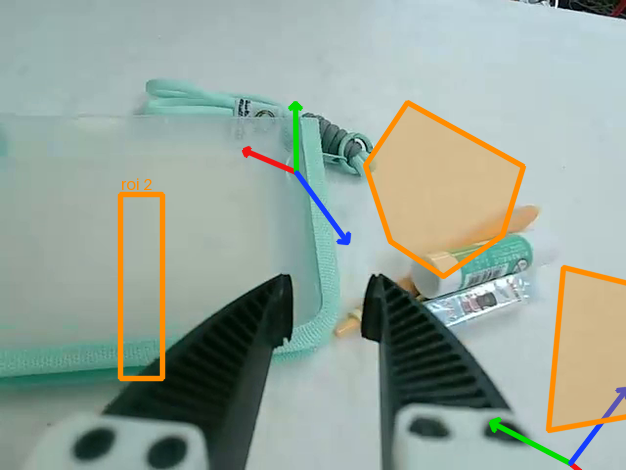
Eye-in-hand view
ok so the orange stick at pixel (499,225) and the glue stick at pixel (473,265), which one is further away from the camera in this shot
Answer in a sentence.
My answer is the orange stick.
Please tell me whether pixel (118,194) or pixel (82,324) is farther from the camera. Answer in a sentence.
Pixel (118,194) is more distant.
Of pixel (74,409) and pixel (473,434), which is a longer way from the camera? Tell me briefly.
Looks like pixel (74,409).
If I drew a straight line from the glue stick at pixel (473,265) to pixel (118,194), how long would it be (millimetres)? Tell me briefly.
About 176 millimetres apart.
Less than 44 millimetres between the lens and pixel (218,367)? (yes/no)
no
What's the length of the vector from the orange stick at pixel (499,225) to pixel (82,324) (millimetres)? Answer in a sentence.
That's roughly 215 millimetres.
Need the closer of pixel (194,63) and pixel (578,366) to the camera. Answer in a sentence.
Pixel (578,366) is closer to the camera.
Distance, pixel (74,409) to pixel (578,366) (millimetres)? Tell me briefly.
Close to 220 millimetres.
